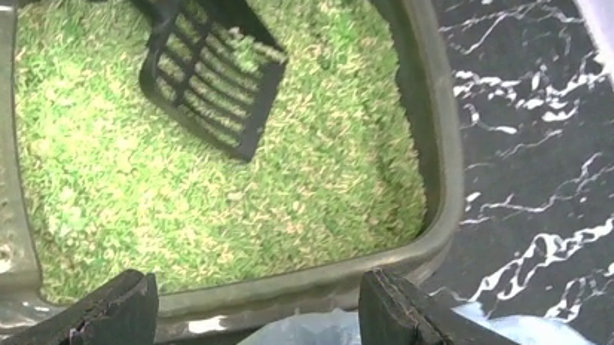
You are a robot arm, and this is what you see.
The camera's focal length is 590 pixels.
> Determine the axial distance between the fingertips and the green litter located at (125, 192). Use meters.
0.188 meters.
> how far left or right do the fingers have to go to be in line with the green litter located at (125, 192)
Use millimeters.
90 millimeters left.
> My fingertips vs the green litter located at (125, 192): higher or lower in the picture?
Lower.
